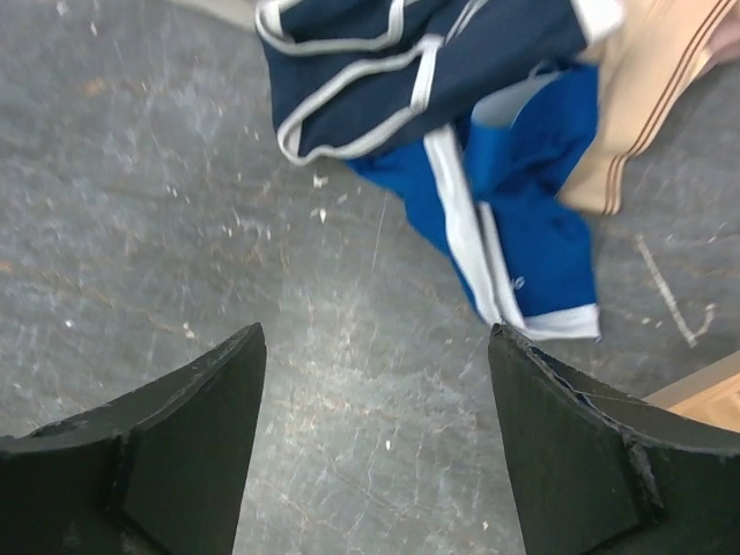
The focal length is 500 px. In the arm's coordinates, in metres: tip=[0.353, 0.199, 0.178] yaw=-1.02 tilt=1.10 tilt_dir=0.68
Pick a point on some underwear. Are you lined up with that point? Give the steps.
Underwear: pixel (679, 35)
Where the gripper would land if it went straight down: (442, 357)
Offset right in the image: about 0.136 m
Offset up in the image: about 0.168 m
Image right, in the arm's axes = (cos(yaw), sin(yaw)) = (cos(-1.02), sin(-1.02)) = (0.523, -0.852)
Image up, in the arm's axes = (-sin(yaw), cos(yaw)) = (0.852, 0.523)
Move = offset right * image right + offset up * image up = 0.136 * (0.523, -0.852) + 0.168 * (0.852, 0.523) = (0.214, -0.028) m
Target = tip + move = (0.353, 0.199) + (0.214, -0.028) = (0.567, 0.171) m
Length of the move = sqrt(0.214^2 + (-0.028)^2) = 0.216 m
Lined up (within 0.02 m)? 0.216 >= 0.02, so no
